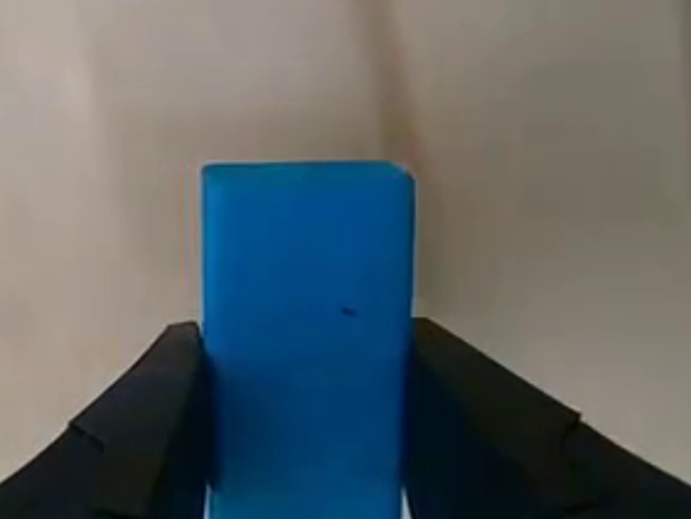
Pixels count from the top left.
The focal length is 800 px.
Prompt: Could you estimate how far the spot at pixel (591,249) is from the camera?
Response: About 0.14 m.

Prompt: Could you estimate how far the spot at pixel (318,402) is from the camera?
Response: About 0.10 m.

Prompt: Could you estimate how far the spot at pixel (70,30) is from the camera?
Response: About 0.13 m.

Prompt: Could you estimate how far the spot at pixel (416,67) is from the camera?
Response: About 0.13 m.

